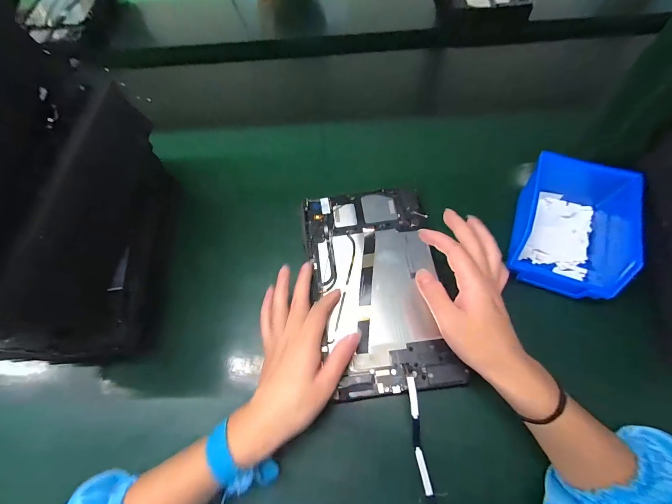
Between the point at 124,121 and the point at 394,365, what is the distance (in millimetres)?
379

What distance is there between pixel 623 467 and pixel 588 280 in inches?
7.63

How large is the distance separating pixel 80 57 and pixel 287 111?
56.7cm

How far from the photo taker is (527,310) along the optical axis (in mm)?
483

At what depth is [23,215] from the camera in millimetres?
229

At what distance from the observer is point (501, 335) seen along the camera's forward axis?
25.9cm

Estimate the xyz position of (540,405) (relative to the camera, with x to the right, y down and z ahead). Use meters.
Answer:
(0.163, 0.122, 0.240)

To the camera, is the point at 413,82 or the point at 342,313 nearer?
the point at 342,313

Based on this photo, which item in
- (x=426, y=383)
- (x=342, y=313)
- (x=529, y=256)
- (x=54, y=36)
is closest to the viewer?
(x=426, y=383)

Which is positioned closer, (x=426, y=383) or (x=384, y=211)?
(x=426, y=383)

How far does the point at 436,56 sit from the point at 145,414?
1.15m

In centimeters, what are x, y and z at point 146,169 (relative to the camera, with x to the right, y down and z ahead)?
(-23.4, -10.2, 37.2)

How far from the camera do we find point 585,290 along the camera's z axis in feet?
1.07

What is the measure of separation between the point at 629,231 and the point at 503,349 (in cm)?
20.7

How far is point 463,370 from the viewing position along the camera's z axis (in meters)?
0.30

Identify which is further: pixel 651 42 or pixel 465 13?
pixel 465 13

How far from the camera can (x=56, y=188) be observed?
0.25m

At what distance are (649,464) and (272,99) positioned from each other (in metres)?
1.14

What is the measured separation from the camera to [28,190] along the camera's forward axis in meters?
0.23

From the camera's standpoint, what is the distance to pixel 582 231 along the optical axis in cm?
37.4

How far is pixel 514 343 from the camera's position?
0.26 metres

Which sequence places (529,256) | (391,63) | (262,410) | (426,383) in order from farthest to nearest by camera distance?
(391,63), (529,256), (426,383), (262,410)

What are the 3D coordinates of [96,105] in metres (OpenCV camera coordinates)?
(-0.223, -0.137, 0.281)
